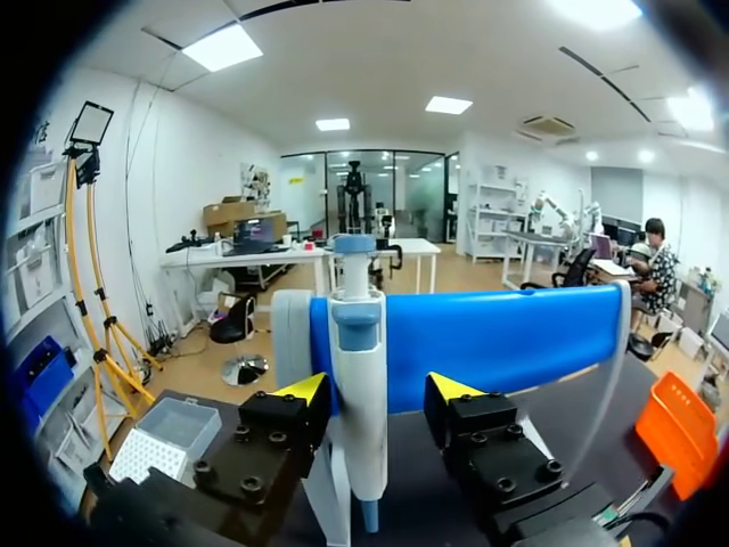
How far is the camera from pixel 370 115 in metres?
3.430

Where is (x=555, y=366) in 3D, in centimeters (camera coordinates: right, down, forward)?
(13.1, 5.9, 13.5)

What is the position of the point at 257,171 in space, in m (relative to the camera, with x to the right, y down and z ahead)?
(-2.223, -2.138, 3.777)

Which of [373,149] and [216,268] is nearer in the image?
[216,268]

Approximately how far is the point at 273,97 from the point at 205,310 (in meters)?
2.844

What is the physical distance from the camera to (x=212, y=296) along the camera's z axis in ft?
6.897

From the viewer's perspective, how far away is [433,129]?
13.044 ft

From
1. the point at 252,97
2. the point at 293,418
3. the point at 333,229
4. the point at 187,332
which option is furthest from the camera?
the point at 333,229

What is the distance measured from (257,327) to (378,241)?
1.408 metres

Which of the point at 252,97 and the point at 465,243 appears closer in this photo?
the point at 252,97

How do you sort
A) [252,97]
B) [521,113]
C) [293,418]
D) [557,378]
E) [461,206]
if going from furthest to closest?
[461,206], [521,113], [252,97], [557,378], [293,418]

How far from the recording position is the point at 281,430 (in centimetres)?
6.8

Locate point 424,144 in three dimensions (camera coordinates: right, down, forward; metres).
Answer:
(1.108, -3.299, 4.882)

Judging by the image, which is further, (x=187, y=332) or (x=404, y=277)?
(x=404, y=277)

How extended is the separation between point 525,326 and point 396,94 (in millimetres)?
3607

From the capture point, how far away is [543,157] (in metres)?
3.660

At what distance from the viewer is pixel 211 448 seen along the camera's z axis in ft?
0.787

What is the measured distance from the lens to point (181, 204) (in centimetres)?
193.9

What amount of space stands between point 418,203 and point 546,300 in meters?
5.743

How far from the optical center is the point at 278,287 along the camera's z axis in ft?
9.855

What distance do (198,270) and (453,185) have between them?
5350mm

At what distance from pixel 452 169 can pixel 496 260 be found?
2430 mm

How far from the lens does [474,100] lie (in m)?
2.413
